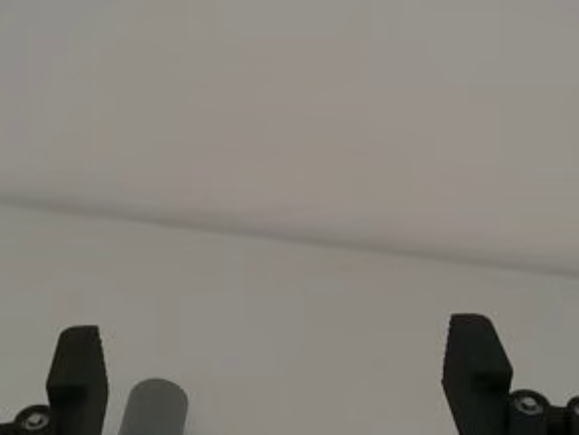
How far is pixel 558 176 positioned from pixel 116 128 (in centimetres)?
26.7

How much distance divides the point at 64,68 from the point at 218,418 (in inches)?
9.52

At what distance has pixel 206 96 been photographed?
0.472 m

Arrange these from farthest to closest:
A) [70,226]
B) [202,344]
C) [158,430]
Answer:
[70,226] → [202,344] → [158,430]

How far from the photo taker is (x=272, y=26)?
0.445m

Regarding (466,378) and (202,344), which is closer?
(466,378)

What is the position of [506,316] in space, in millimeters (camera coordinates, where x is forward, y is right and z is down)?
(442, 120, 56)

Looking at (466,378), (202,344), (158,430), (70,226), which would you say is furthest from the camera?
(70,226)

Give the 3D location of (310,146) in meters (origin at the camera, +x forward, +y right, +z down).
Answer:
(0.479, 0.012, -0.042)

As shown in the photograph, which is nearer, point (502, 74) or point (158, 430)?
point (158, 430)

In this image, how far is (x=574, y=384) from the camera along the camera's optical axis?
0.398 m

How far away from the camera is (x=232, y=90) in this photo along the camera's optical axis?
468 millimetres

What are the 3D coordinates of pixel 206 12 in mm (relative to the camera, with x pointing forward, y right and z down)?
(446, -47, -115)

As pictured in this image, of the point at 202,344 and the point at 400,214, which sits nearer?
the point at 202,344

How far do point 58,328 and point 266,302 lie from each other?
0.113 m

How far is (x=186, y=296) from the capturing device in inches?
17.08

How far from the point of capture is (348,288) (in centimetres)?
45.3

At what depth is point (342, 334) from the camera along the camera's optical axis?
0.416 m

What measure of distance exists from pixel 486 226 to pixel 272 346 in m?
0.166

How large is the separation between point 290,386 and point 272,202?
154 mm

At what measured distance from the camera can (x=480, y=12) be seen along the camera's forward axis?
426mm

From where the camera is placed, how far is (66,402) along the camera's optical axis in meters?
0.147

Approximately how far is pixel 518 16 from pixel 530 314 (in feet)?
0.532
